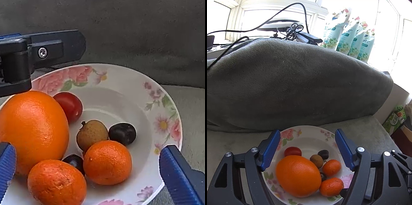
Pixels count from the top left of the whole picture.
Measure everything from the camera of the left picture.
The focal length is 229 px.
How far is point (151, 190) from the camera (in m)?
0.137
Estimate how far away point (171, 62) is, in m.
0.242
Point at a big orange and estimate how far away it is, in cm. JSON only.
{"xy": [31, 131], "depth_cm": 16.1}
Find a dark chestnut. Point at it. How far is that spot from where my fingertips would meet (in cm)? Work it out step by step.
Where the fingertips would meet: at (87, 150), depth ≈ 12.9 cm
Dark chestnut: at (122, 133), depth ≈ 19.1 cm
Ahead = object depth - fingertip depth = 19.1 - 12.9 = 6.2 cm
Right of the fingertips ≈ 3.0 cm
Down from the fingertips ≈ 0.3 cm
Straight-line distance = √(ahead² + right² + down²) = √(6.2² + 3.0² + 0.3²) = 6.9 cm
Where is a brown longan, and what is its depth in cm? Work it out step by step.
Position in the image: (92, 135)
Edge pixels: (76, 142), (104, 125)
Span in the image = √((104 - 76)² + (142 - 125)²) = 33 px
Actual span ≈ 2.8 cm
Depth = focal length × actual span / span in the image = 229 × 2.8 / 33 = 19.4 cm
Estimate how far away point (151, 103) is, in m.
0.205
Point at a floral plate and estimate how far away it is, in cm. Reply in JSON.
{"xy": [163, 120], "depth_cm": 18.7}
